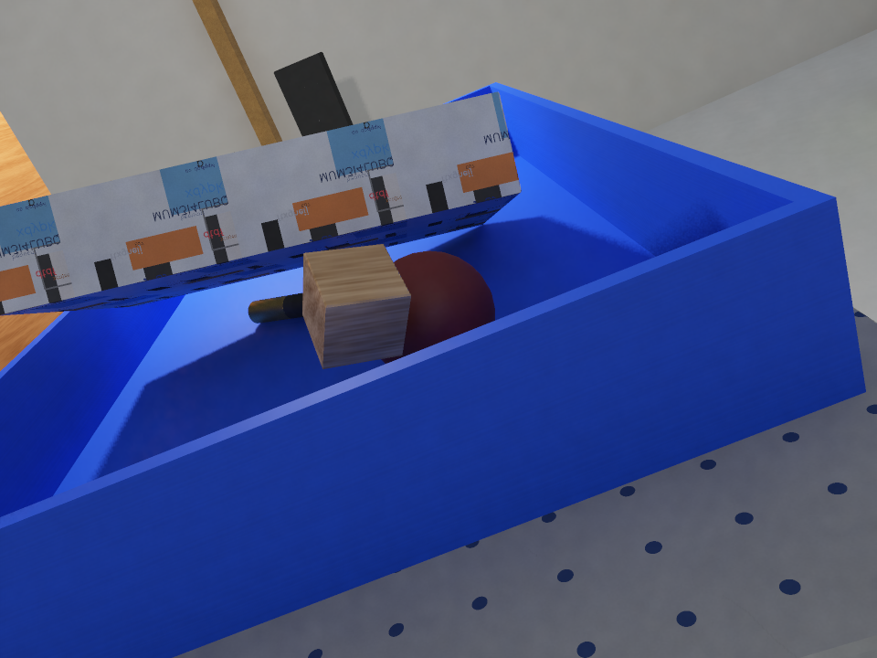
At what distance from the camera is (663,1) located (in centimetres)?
350.8

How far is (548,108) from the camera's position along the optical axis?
0.533 m

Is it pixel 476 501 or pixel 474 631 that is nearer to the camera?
pixel 474 631

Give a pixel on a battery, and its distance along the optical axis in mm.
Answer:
(276, 308), 550 mm

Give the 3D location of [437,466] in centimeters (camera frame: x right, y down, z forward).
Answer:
(0.0, 4.7, 24.8)

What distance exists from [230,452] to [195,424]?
0.224m

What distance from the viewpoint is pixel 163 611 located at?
0.259 metres

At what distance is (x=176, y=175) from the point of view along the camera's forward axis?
0.383 m

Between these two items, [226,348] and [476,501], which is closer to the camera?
[476,501]

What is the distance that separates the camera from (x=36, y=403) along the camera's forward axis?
0.448m

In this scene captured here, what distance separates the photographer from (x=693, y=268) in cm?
23.0

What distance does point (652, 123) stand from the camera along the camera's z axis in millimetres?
3704

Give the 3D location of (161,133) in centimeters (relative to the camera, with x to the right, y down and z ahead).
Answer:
(-124.5, -87.6, 322.5)

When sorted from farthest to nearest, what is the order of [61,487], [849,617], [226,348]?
[226,348]
[61,487]
[849,617]

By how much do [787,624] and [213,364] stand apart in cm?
43.3

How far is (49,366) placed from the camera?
0.477 meters

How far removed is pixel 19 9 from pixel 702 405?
352.5 cm

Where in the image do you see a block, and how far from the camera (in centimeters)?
(354, 304), 29.1 centimeters

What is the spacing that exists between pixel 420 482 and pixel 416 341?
0.100 meters
